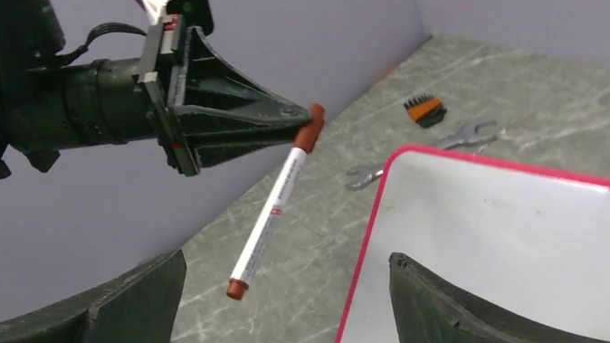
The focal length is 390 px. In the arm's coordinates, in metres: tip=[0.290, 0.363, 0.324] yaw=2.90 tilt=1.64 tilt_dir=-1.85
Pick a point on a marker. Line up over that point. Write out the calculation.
Marker: at (271, 218)
Spot straight below the gripper: below the picture
Error right in the picture ≈ -0.026 m
Error up in the picture ≈ 0.057 m
Picture right, in the arm's axes = (cos(yaw), sin(yaw)) = (cos(2.90), sin(2.90)) = (-0.971, 0.239)
Picture up, in the arm's axes = (-sin(yaw), cos(yaw)) = (-0.239, -0.971)
Move = error right · picture right + error up · picture up = -0.026 · (-0.971, 0.239) + 0.057 · (-0.239, -0.971) = (0.012, -0.062) m
New position = tip + move = (0.290, 0.363) + (0.012, -0.062) = (0.302, 0.301) m
Length of the move = √(0.012² + (-0.062)²) = 0.063 m
Lined up before moving (within 0.02 m)? 0.063 ≥ 0.02, so no
